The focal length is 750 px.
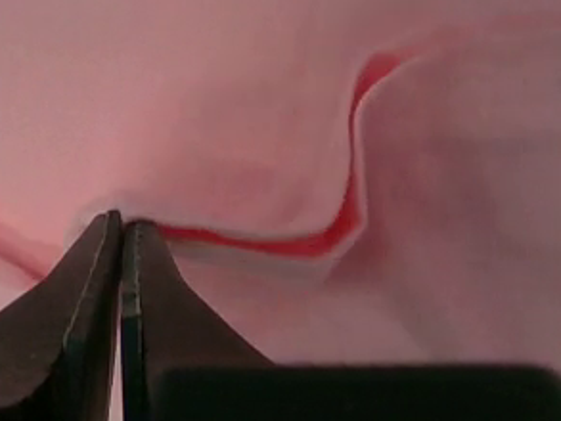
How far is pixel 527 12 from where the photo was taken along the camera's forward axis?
0.499ft

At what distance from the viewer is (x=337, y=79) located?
17.2 centimetres

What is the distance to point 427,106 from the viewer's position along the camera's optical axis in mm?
165

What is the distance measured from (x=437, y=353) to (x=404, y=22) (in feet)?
0.245

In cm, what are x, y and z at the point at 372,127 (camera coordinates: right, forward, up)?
(2.0, 17.1, 1.9)

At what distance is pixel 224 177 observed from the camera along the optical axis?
7.53 inches

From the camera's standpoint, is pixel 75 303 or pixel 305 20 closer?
pixel 75 303

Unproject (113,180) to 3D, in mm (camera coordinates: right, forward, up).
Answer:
(-47, 208, 8)

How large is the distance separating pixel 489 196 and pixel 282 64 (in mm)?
54

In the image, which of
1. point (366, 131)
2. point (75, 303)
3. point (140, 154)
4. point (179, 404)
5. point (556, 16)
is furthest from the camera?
point (140, 154)

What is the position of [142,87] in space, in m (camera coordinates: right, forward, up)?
(-0.037, 0.195, 0.033)

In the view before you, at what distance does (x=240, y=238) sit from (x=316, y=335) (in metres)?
0.030

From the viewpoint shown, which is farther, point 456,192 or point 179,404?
point 456,192

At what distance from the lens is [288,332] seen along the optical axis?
0.638 feet

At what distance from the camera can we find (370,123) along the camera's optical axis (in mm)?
171

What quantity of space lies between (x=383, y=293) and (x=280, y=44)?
62 mm

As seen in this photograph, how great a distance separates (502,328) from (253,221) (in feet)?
0.200

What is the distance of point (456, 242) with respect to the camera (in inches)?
6.73

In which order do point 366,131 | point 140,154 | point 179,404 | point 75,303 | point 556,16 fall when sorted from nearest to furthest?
point 179,404 → point 75,303 → point 556,16 → point 366,131 → point 140,154

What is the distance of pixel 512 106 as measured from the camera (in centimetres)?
15.9

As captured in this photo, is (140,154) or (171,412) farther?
(140,154)

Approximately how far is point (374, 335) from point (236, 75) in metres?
0.070

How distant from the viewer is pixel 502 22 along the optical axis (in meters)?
0.155
